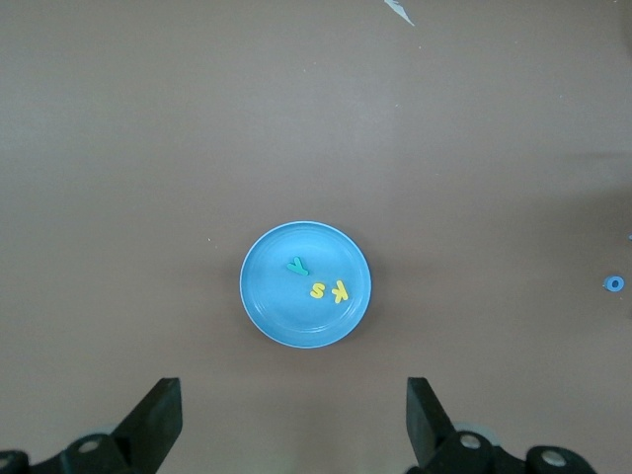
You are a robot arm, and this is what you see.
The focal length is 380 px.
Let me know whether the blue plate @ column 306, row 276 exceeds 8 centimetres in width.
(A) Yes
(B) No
(A)
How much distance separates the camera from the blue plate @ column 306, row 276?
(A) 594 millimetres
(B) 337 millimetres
(A)
